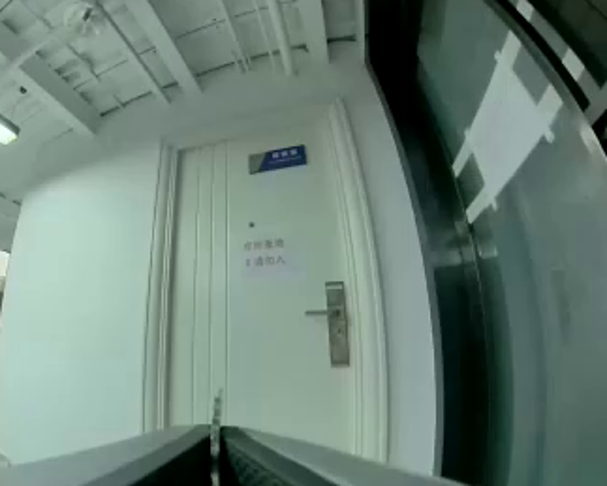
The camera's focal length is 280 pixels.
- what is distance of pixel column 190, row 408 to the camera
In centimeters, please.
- approx. 104.7 centimeters
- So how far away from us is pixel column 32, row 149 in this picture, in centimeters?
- approx. 179.4 centimeters
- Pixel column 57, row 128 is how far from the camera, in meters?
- approx. 1.710 meters
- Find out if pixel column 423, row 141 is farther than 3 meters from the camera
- no
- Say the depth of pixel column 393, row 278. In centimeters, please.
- approx. 113.7 centimeters
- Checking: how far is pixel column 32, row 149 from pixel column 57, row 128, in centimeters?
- approx. 44.5 centimeters
